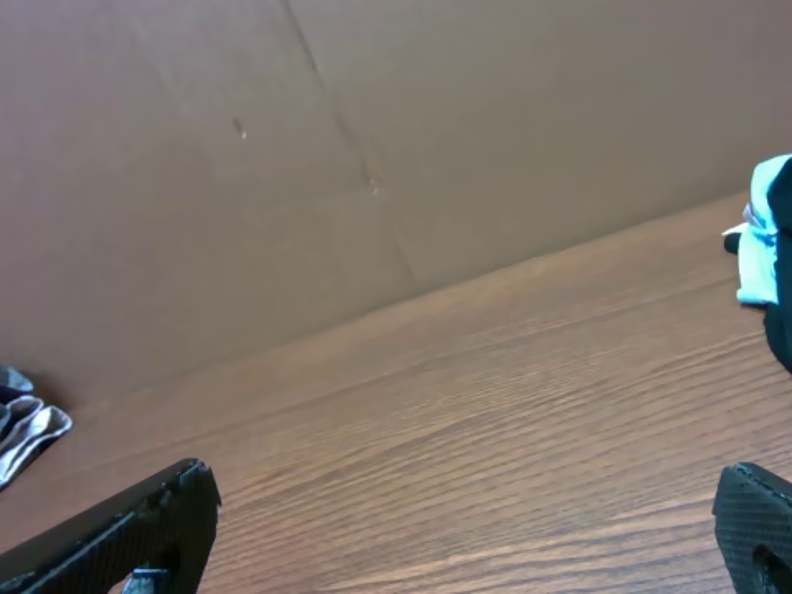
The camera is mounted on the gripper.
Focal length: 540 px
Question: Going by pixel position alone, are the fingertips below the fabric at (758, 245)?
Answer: yes

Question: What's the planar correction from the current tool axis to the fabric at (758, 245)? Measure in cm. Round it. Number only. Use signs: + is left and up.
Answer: (-25, -8)

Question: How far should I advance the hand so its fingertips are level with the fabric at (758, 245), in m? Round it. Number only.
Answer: 0.36

